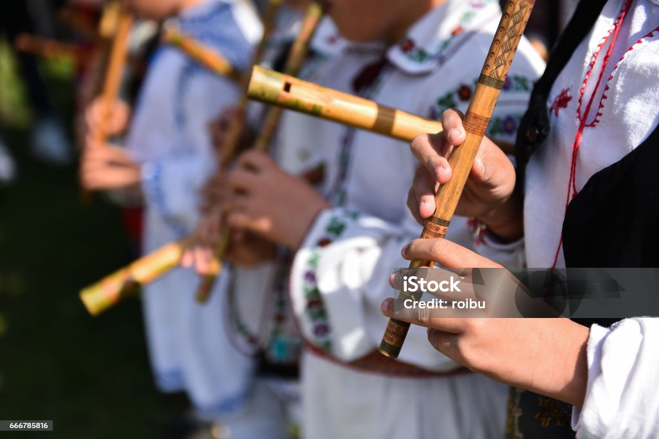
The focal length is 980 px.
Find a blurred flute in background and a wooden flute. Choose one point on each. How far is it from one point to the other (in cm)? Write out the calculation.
Blurred flute in background: pixel (199, 53), depth ≈ 103.2 cm
Wooden flute: pixel (340, 107), depth ≈ 62.6 cm
Offset across the image ≈ 17.7 cm
Depth offset = 103.2 - 62.6 = 40.6 cm
Total distance = sqrt(offset across the image^2 + depth offset^2) = sqrt(17.7^2 + 40.6^2) = 44.3 cm
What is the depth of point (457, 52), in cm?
73.8
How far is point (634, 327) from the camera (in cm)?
54.9
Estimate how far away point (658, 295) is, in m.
0.562
